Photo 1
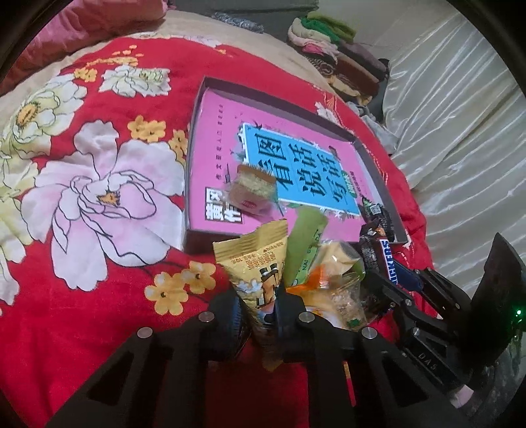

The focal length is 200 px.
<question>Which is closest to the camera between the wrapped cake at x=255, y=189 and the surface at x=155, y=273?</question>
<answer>the surface at x=155, y=273</answer>
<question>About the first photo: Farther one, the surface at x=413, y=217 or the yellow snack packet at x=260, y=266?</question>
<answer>the surface at x=413, y=217</answer>
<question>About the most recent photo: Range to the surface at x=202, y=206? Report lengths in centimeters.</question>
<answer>about 15.6 centimeters</answer>
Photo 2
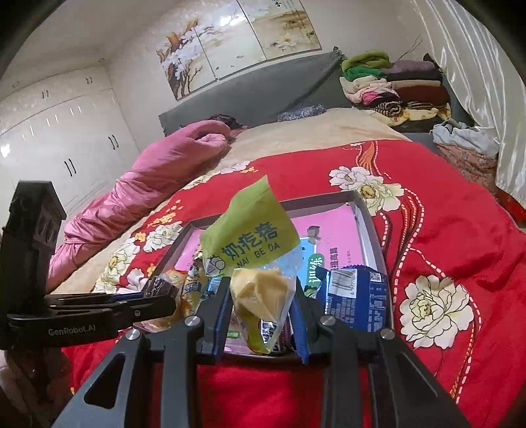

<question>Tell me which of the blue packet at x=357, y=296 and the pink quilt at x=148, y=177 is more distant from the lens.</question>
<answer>the pink quilt</answer>
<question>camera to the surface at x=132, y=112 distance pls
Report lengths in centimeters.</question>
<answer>about 210.3 centimeters</answer>
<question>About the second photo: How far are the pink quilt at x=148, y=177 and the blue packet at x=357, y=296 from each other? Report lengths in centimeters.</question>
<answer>about 81.7 centimeters</answer>
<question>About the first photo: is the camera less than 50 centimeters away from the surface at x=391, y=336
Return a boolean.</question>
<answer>true</answer>
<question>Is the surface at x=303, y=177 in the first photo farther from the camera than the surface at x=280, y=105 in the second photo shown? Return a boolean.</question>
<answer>false</answer>
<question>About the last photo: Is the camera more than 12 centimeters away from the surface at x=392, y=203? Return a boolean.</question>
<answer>true</answer>
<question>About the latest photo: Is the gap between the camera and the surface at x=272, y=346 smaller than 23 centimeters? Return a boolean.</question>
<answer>true</answer>
